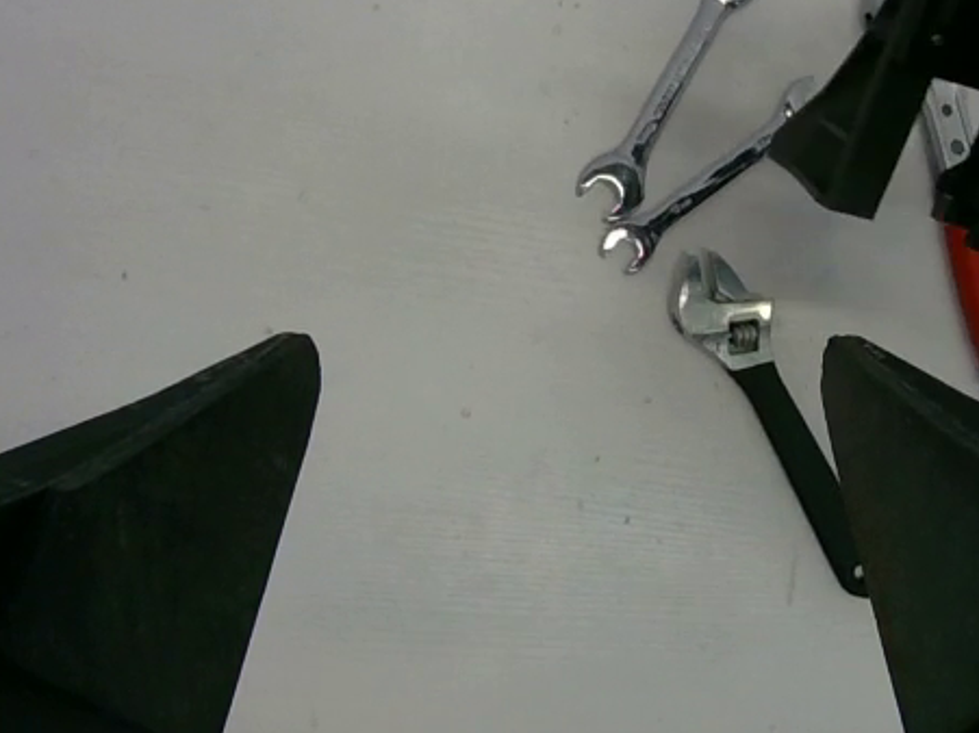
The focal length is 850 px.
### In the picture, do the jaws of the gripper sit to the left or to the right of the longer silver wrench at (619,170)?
left

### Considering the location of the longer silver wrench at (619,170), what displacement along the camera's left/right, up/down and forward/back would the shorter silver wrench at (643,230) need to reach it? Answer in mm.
left by 11 millimeters, up by 29 millimeters, back by 2 millimeters

